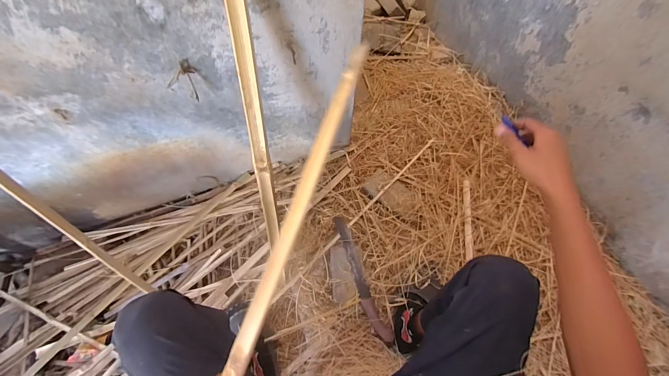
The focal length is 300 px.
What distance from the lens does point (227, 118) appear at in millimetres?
828

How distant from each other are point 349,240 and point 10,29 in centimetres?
87.5

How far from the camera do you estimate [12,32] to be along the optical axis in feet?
1.635

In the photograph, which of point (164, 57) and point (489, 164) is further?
point (489, 164)

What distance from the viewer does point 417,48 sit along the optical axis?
1481 millimetres

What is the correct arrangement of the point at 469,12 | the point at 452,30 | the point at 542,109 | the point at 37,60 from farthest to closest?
the point at 452,30, the point at 469,12, the point at 542,109, the point at 37,60

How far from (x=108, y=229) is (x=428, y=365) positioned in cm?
103.8

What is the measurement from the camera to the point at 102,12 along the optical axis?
52.1 cm

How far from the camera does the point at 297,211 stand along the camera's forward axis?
446mm

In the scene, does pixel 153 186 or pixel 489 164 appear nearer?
pixel 153 186

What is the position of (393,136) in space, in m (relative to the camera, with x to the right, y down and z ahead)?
(0.226, -0.198, 1.155)

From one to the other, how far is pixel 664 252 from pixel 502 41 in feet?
2.821

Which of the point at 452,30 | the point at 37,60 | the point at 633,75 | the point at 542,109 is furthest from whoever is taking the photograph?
the point at 452,30

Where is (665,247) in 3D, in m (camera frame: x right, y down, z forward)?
(0.940, 0.170, 0.850)

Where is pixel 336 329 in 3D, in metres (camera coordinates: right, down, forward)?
(0.007, 0.400, 0.842)

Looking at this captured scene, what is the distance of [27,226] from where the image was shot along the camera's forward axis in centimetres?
87.6

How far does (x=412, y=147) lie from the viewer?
1.137 m

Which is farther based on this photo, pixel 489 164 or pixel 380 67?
pixel 380 67

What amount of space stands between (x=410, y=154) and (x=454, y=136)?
19.6 centimetres

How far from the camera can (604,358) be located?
35.2 centimetres

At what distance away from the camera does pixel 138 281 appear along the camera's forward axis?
32.35 inches

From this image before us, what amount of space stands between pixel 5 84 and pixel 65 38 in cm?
16.1

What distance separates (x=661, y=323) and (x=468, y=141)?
78.3cm
